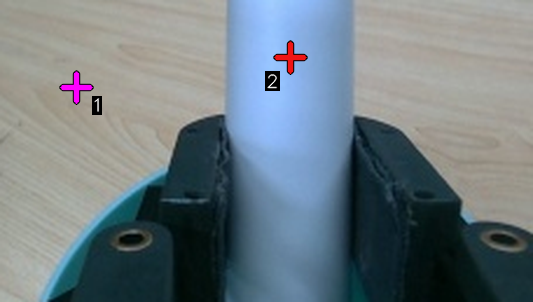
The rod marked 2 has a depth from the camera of 3.4 in.
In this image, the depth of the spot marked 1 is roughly 11.8 in.
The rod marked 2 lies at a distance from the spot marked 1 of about 9.7 in.
